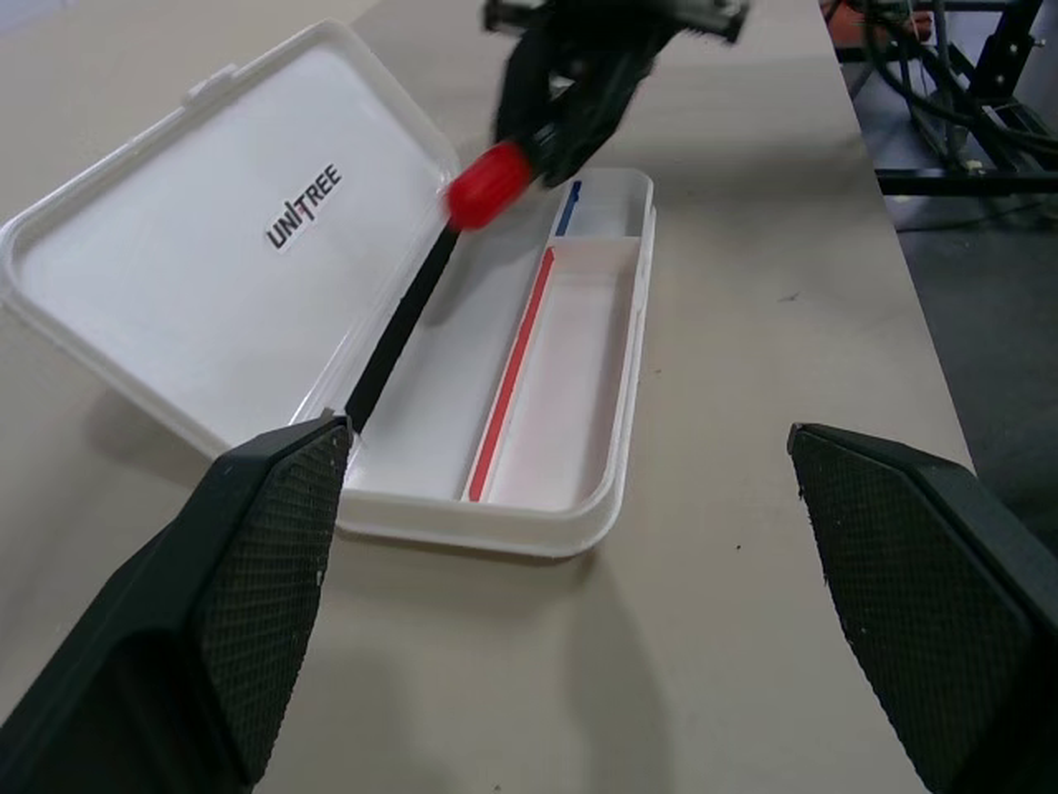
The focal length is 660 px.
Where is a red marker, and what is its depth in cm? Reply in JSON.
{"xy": [498, 177], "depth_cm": 23.7}
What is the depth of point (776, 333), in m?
0.238
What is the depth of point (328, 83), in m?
0.263
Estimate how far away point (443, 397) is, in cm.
22.7
